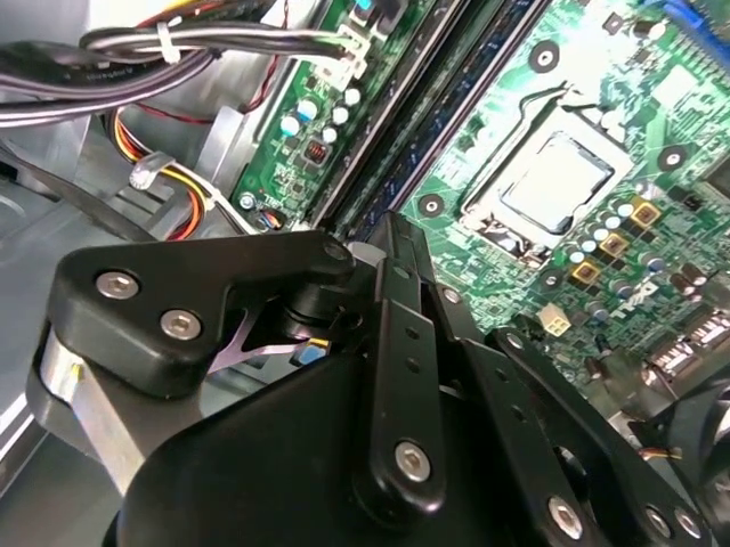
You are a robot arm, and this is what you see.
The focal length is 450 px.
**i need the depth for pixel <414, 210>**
Pixel <414, 210> has a depth from the camera of 21.2 centimeters.

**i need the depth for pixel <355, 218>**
Pixel <355, 218> has a depth from the camera of 20.8 centimeters.

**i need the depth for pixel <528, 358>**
Pixel <528, 358> has a depth from the camera of 11.7 centimeters.

